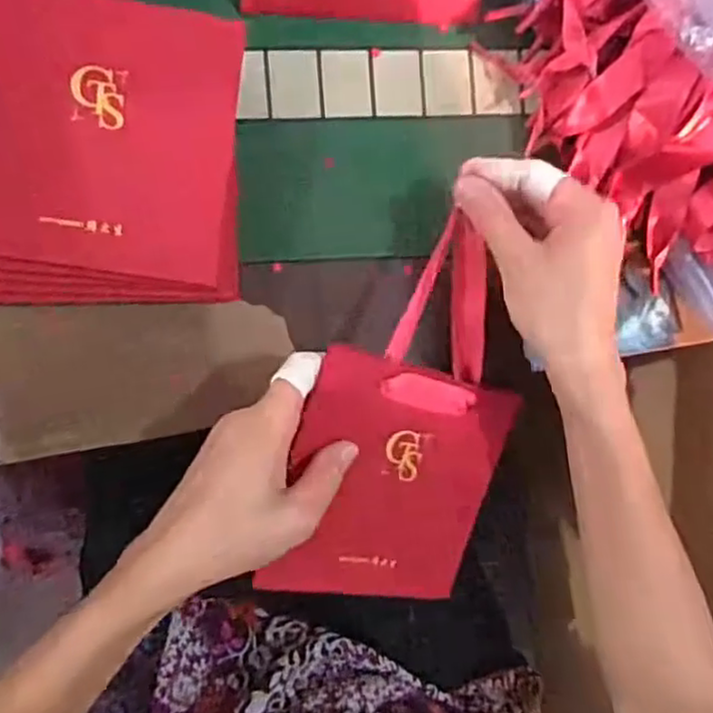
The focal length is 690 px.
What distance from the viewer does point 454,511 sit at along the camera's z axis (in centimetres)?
42.0

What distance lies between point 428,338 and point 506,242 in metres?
0.08

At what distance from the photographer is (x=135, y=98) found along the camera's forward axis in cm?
37.3

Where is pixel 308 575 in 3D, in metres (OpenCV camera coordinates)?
(-0.027, 0.123, 0.380)

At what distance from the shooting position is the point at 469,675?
1.587 ft

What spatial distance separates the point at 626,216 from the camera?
0.41 m

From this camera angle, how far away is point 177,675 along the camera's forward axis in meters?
0.47

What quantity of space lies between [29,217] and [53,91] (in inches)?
2.57

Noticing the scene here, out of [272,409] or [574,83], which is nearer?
[272,409]

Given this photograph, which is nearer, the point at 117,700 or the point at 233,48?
the point at 233,48

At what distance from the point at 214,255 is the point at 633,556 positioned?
284 mm

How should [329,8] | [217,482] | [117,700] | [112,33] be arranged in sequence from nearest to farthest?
[217,482]
[112,33]
[329,8]
[117,700]

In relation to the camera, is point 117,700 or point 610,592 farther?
point 117,700

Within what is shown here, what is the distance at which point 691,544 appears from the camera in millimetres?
497

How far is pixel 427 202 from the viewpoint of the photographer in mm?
419

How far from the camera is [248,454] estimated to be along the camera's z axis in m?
0.34

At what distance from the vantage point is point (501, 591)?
0.58 m

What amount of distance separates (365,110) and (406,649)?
370mm

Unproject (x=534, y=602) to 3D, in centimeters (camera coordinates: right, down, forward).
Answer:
(16.0, 22.1, 59.9)

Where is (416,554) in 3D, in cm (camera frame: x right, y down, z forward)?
(3.7, 12.2, 41.4)

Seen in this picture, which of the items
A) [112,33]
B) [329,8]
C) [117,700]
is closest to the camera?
[112,33]

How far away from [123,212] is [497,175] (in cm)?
20.1

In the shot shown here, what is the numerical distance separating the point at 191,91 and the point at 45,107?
0.242 feet
